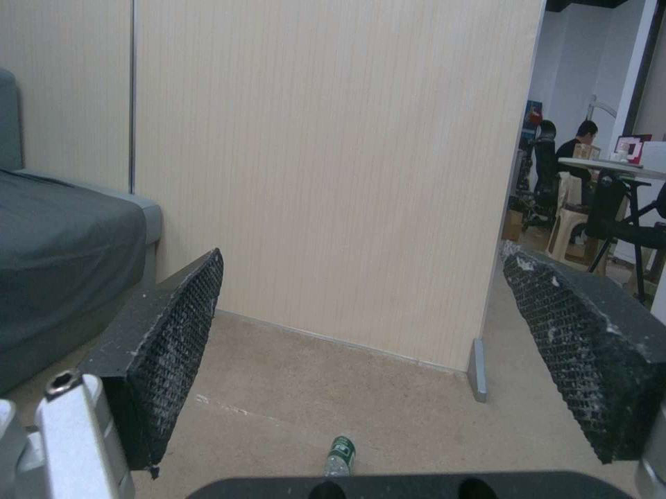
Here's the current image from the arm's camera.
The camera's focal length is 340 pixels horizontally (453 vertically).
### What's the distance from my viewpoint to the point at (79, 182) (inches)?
44.3

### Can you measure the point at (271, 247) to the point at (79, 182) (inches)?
26.7

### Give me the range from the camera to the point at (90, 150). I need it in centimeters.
112.0

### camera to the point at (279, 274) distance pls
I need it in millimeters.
1114

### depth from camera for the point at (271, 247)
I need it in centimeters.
109.3

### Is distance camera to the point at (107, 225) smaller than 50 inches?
yes

